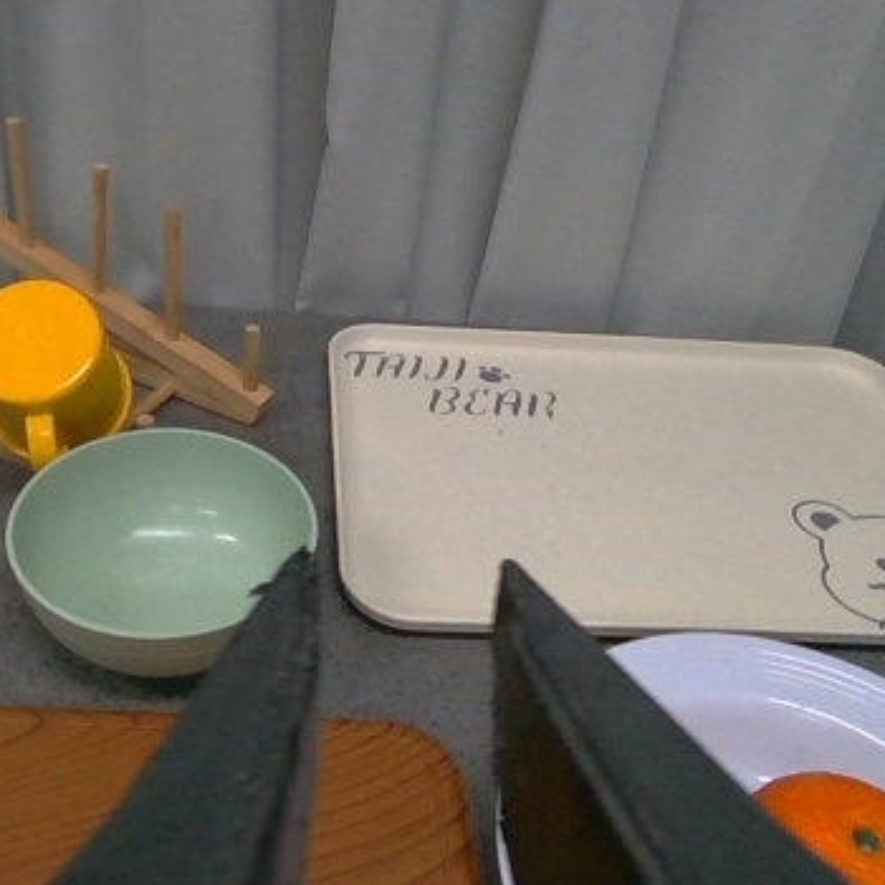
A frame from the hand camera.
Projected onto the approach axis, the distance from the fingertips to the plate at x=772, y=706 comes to 22.8 cm.
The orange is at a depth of 33.1 cm.
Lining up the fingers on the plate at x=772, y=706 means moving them 19.4 cm right and 25.8 cm down.
